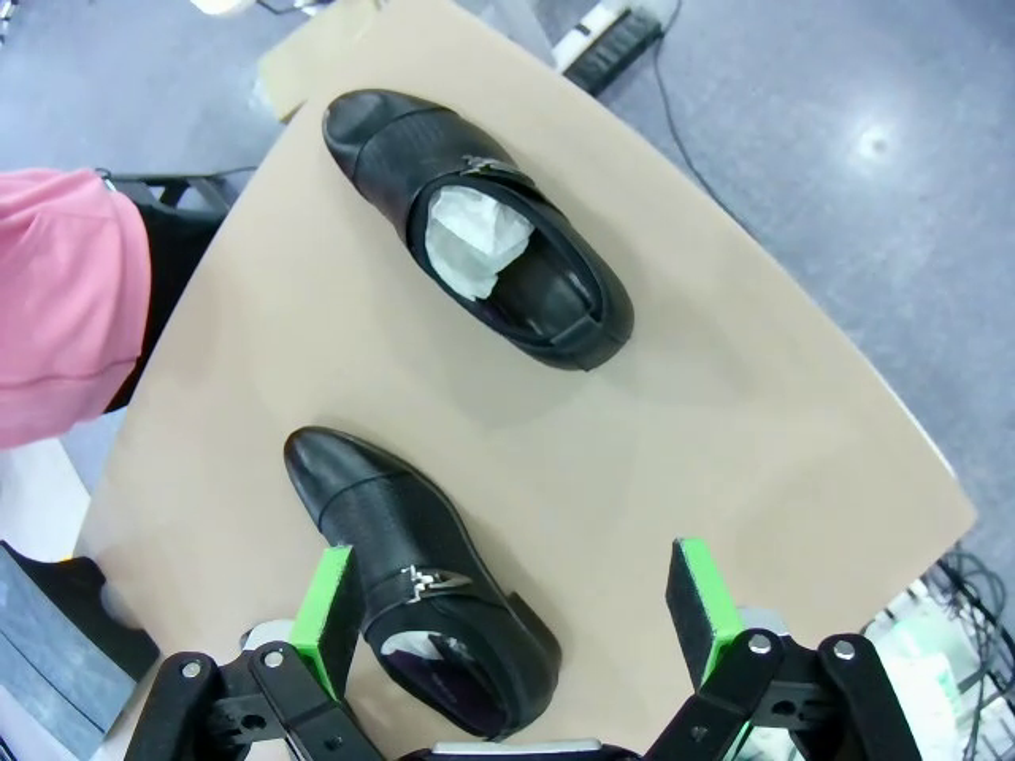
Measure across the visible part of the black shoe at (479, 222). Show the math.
Actual size ≈ 7.8 cm
Endpoints: (425, 270), (529, 179)
Apparent size = sqrt((529 - 425)^2 + (270 - 179)^2) = 138 px
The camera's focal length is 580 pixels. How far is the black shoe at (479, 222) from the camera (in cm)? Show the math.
Distance from the camera = focal length * actual size / apparent size = 580 * 7.8 / 138 = 32.8 cm
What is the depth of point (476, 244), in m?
0.312
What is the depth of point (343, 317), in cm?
42.5
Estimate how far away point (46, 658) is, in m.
0.535
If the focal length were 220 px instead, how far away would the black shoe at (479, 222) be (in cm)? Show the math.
Distance from the camera = focal length * actual size / apparent size = 220 * 7.8 / 138 = 12.4 cm
